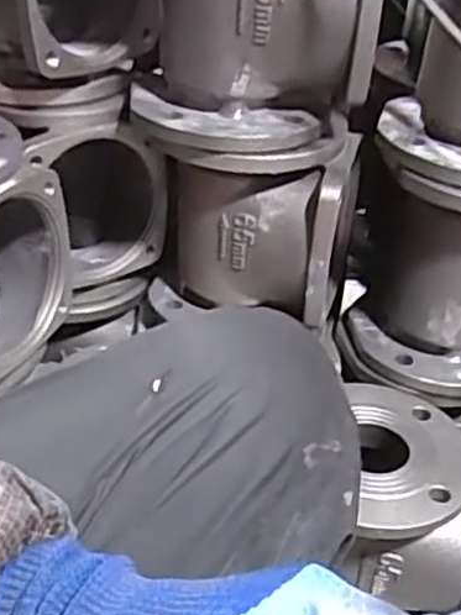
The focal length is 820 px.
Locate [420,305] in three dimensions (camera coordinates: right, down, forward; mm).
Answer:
(173, -1, 751)

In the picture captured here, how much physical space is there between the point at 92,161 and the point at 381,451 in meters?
0.386

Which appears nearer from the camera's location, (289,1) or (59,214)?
(289,1)

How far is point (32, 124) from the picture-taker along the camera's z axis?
2.433 ft

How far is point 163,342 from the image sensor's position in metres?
0.345

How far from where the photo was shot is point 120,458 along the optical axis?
0.315m

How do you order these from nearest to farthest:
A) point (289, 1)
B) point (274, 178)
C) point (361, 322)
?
point (289, 1) < point (274, 178) < point (361, 322)

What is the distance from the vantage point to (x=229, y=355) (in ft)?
1.098

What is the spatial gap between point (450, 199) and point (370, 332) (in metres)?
0.191

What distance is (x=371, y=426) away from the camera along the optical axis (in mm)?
725

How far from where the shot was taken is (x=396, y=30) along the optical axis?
968 mm

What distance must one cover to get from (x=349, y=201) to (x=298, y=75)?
0.437 ft

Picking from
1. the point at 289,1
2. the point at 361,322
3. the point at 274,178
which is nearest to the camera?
the point at 289,1

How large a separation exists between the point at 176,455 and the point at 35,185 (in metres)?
0.420

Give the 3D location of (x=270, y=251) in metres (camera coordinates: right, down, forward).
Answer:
(0.036, -0.049, 0.752)

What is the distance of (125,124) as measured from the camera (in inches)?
29.91

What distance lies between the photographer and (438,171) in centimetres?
65.6

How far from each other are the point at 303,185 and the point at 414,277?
0.131 m

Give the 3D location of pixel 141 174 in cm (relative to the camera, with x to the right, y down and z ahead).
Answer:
(-8.5, -12.5, 82.1)

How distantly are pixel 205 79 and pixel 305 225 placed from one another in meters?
0.143

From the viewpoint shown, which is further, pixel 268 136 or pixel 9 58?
pixel 9 58

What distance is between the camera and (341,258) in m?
0.814
